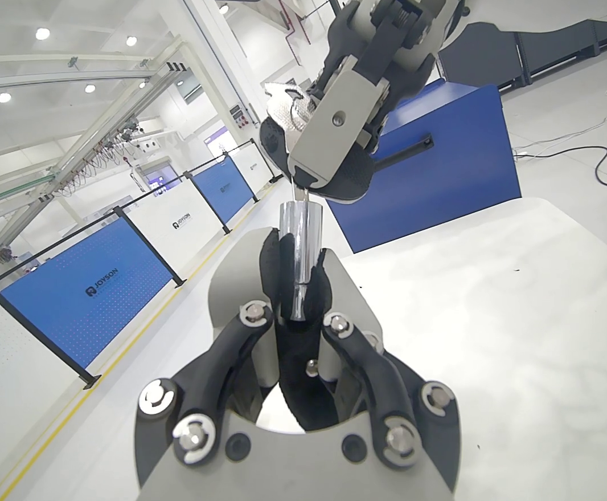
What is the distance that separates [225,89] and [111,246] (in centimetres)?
345.7

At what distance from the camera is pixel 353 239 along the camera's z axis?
2.434 ft

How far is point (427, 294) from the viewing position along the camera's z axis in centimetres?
43.9

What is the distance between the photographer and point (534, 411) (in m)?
0.241

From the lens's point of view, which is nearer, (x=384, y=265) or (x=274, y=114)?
(x=274, y=114)

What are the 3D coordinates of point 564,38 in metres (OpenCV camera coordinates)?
(3.039, -2.467, 2.894)

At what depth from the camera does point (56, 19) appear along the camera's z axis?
3.256 m

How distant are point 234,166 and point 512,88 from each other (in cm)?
448.3

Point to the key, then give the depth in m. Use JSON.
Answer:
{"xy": [299, 194], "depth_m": 0.123}

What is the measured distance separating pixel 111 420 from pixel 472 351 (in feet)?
7.383

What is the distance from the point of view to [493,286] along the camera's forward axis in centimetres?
38.7

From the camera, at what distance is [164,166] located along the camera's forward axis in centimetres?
549.2

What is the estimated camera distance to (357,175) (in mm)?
140

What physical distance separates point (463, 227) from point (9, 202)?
6.140 m

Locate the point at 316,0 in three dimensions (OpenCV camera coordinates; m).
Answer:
(0.285, -5.258, 5.555)

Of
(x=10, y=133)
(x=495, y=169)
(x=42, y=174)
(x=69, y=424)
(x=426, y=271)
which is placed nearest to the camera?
(x=426, y=271)

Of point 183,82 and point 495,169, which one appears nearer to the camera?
point 495,169

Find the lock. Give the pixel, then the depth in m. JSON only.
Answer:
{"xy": [299, 229], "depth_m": 0.117}

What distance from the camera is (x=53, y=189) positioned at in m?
4.423
